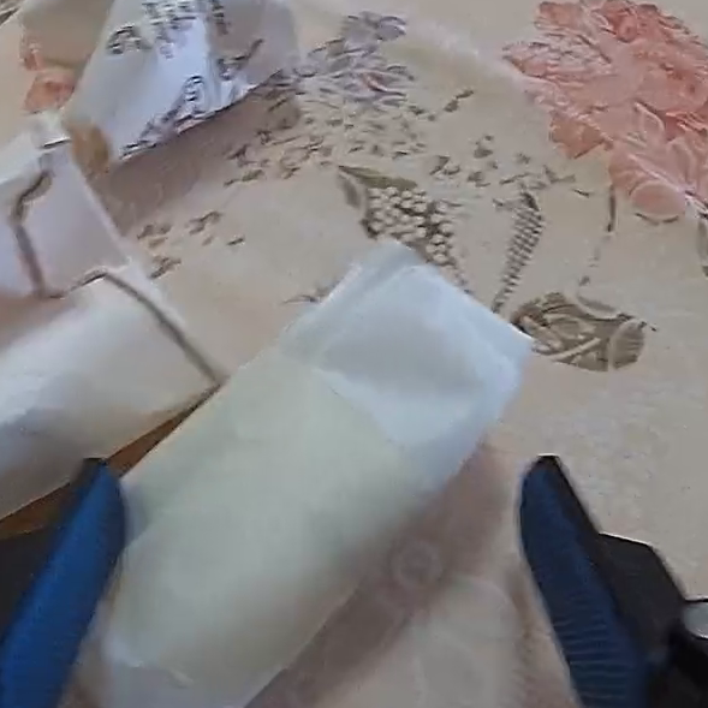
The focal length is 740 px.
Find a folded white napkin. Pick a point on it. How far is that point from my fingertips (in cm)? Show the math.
Where the fingertips would meet: at (330, 495), depth ≈ 12.9 cm
Folded white napkin: at (309, 471), depth ≈ 11.1 cm
Forward = object depth - fingertip depth = 11.1 - 12.9 = -1.8 cm
Right of the fingertips ≈ -0.3 cm
Down from the fingertips ≈ -0.9 cm
Distance = √(forward² + right² + down²) = √((-1.8)² + (-0.3)² + (-0.9)²) = 2.0 cm
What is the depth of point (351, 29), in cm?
22.6
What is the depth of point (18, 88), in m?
0.209
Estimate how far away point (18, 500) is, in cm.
11.7
